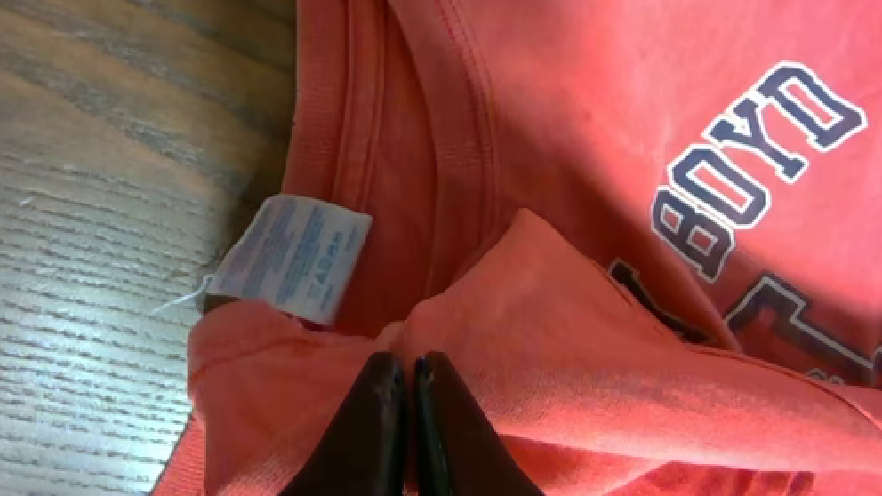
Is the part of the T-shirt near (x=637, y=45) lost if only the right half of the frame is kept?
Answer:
no
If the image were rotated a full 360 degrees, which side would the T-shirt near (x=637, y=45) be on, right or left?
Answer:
right
